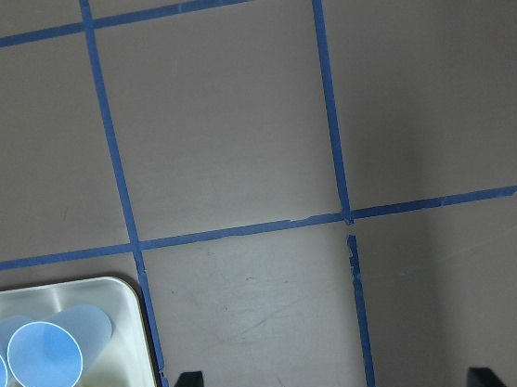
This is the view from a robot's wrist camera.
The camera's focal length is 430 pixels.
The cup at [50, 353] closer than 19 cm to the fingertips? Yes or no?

no

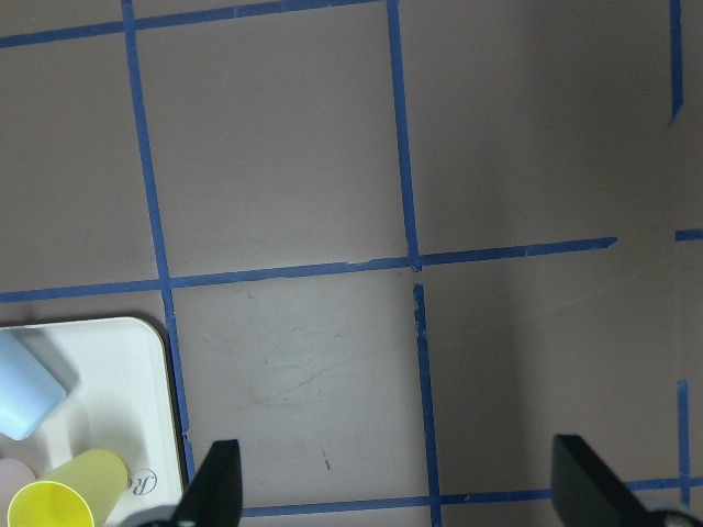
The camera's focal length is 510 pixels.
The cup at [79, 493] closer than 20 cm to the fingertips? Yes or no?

no

